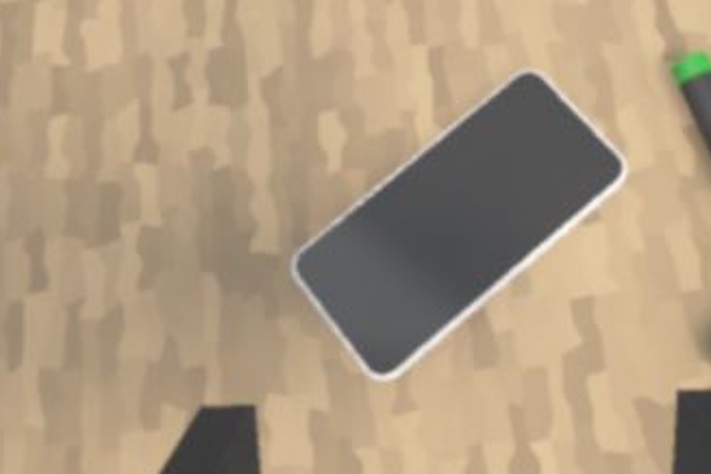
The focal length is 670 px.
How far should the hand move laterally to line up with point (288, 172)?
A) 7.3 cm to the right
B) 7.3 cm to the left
B
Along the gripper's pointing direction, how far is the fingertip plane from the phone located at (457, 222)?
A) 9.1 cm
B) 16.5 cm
B
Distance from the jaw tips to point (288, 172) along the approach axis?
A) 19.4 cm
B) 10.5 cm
A
